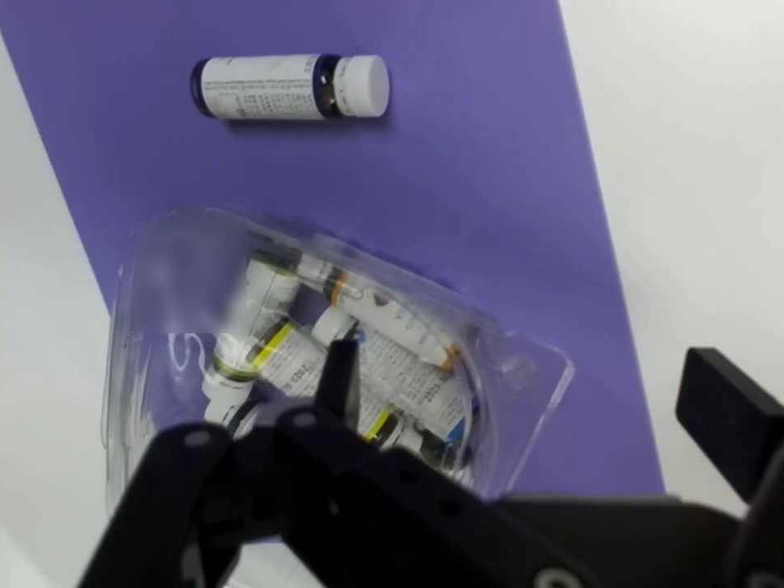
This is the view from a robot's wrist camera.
The depth of the loose bottle is 23 centimetres.
Judging from the image, the loose bottle is about 8 centimetres long.
